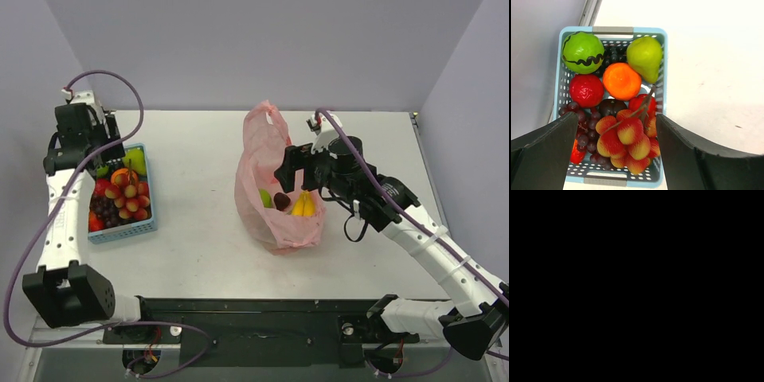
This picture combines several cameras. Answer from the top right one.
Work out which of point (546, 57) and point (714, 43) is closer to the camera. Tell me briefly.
Point (546, 57) is in front.

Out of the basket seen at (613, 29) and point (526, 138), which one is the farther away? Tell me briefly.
The basket seen at (613, 29) is deeper.

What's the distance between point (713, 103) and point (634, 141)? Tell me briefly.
They're about 25 centimetres apart.

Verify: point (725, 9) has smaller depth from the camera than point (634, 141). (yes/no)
No

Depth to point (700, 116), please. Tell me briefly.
The camera is 41 centimetres from point (700, 116).

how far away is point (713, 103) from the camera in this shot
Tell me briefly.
It's roughly 41 centimetres from the lens.

